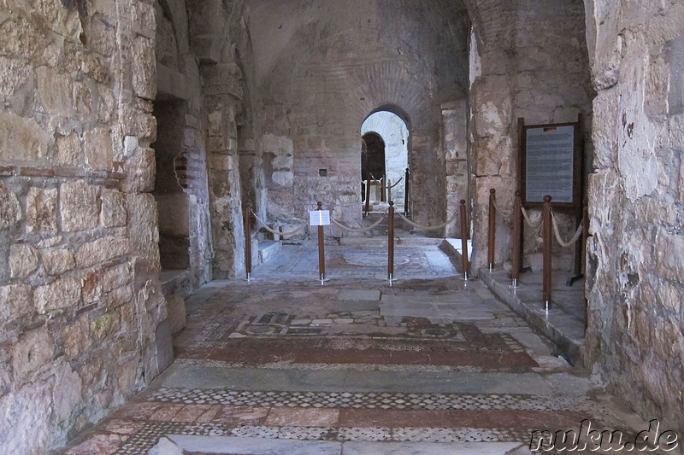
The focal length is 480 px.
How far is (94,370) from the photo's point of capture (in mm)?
2658

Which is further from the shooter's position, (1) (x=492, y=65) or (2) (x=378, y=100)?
(2) (x=378, y=100)

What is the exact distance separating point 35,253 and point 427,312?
3.53 meters

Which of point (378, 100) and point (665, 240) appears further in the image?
point (378, 100)

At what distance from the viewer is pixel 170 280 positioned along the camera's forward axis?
210 inches

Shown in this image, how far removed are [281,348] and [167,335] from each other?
2.89ft

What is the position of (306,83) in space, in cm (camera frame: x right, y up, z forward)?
(-77, 315, 1056)

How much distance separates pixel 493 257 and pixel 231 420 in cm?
437

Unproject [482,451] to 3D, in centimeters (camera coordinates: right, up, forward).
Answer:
(67, -107, 231)

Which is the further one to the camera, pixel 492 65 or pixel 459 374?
pixel 492 65

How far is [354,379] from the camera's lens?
10.6ft

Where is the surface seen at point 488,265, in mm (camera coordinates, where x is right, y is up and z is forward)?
(1911, -501, 6309)

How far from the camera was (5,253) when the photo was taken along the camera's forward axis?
6.92 feet

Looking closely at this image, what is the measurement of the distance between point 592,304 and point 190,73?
524 centimetres

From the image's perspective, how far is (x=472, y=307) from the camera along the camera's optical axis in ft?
16.4

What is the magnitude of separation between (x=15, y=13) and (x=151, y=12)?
118 centimetres

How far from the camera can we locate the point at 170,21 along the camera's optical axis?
5.75m

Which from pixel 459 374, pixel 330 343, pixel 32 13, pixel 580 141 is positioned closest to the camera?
pixel 32 13

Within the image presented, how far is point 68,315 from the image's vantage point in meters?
2.47

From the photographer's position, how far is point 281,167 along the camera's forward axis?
1077 centimetres

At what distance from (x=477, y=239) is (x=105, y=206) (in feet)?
15.8

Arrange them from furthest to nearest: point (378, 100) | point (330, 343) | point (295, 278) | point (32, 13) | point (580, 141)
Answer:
point (378, 100)
point (295, 278)
point (580, 141)
point (330, 343)
point (32, 13)

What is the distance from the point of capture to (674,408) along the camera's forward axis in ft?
7.45
